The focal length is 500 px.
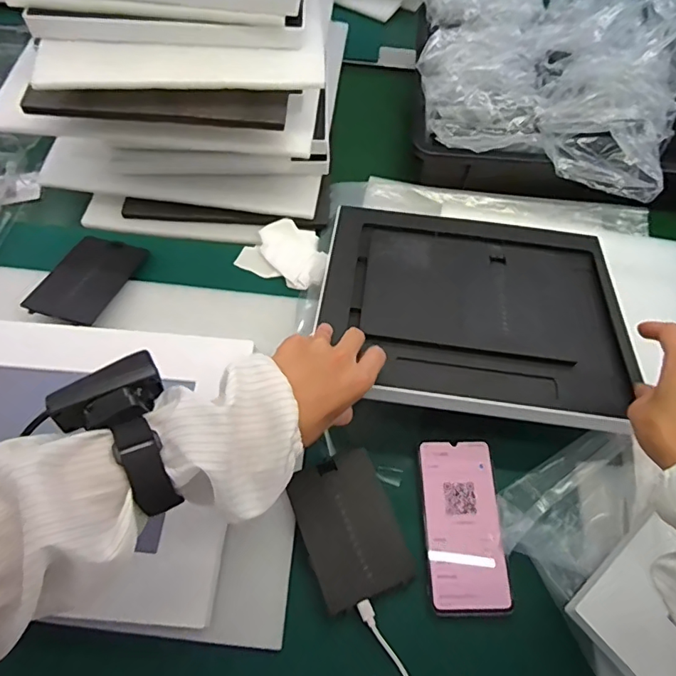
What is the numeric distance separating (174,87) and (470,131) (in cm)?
32.9

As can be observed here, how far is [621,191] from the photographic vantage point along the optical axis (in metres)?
0.535

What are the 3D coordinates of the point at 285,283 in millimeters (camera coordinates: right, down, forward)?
(-59, -61, 567)

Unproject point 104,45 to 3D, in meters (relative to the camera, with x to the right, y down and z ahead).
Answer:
(-0.214, -0.268, 0.463)

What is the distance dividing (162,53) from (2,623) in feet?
1.508

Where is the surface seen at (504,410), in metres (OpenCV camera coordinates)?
(0.142, 0.062, 0.428)

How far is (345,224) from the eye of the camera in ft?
1.862

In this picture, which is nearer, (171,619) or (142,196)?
(171,619)

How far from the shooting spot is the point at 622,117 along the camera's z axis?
22.02 inches

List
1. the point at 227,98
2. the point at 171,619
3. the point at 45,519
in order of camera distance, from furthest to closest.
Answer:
1. the point at 227,98
2. the point at 171,619
3. the point at 45,519

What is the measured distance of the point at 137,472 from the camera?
330 mm

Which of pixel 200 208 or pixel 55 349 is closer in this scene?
pixel 55 349

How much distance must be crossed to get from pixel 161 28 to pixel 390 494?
0.476 meters

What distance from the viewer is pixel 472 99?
1.936ft

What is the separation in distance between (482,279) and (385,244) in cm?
11.0

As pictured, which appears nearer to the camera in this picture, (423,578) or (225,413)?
(225,413)

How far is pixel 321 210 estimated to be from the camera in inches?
23.67

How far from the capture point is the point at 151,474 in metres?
0.333

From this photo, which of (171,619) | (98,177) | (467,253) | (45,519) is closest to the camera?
(45,519)

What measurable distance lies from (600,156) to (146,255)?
520 millimetres

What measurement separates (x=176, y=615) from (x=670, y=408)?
1.261 ft

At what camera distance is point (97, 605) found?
375 millimetres

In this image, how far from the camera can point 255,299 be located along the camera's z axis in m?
0.553
